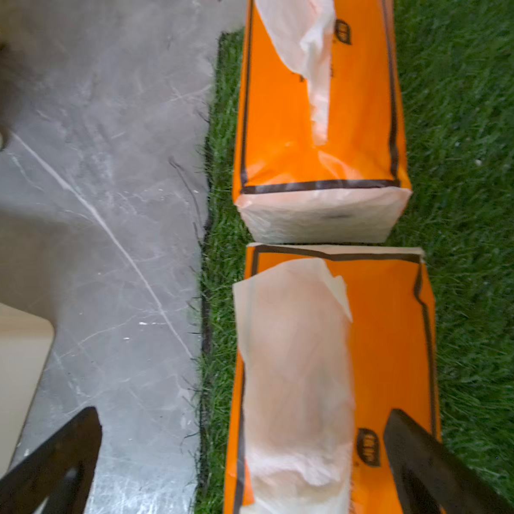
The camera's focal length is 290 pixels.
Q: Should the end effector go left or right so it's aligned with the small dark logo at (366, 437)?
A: right
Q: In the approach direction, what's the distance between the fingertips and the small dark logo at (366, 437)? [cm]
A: 1.4
